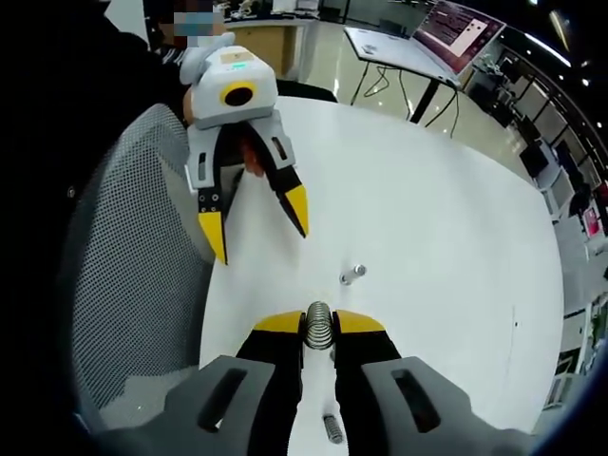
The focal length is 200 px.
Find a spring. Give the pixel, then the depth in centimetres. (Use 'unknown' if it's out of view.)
(320,328), 10.1 cm
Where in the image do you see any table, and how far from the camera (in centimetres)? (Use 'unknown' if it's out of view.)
(427,218), 29.7 cm
